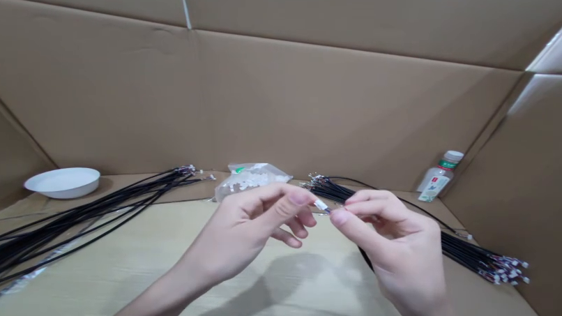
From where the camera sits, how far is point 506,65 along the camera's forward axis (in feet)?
1.502

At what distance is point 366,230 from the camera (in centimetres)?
14.4

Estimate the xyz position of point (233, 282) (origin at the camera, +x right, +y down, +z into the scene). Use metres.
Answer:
(-0.081, 0.278, 0.342)

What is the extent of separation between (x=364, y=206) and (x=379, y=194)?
0.107 ft

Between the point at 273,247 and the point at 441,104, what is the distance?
57.9 centimetres

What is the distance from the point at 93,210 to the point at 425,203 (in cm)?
83.9

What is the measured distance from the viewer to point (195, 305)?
30.9 cm

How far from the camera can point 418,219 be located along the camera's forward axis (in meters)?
0.152

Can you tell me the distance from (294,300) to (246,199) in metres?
0.292

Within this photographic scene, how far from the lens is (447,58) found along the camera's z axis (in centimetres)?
45.7

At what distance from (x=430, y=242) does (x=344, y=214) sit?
6.9 centimetres

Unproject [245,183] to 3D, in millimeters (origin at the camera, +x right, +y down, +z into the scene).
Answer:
(-101, 101, 653)

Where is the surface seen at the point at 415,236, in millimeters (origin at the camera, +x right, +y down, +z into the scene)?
(102, 79, 145)

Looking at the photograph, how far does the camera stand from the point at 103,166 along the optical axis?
0.684 meters

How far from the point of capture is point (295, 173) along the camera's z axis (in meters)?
0.719

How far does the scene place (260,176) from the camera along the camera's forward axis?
2.169ft

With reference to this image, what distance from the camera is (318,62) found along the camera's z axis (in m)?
0.517
